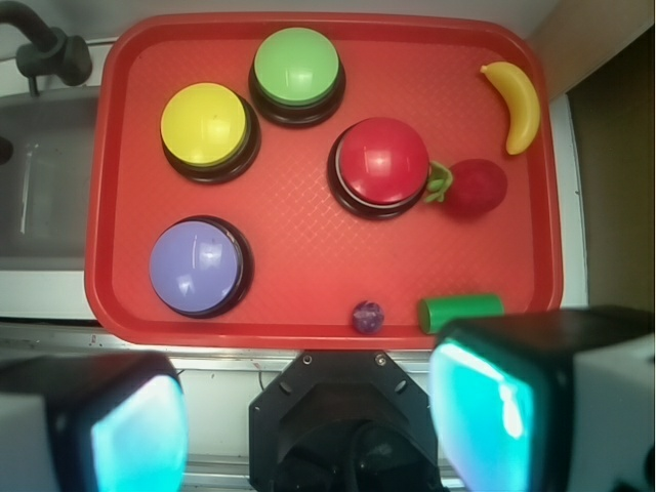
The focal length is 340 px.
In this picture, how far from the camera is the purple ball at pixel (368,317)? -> Approx. 0.272 metres
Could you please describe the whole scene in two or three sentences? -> A red tray holds four domed buttons with dark bases, coloured green, yellow, red and bluish purple. Also on the tray are a yellow toy banana, a round red item with a green top, a small purple ball and a green cylinder. Part of a grey sink and a dark tap can be seen to the left, and the gripper is at the bottom of the view.
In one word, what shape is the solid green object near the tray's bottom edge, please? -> Cylinder
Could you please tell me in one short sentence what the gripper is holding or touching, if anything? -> The gripper doesn't appear to be holding anything.
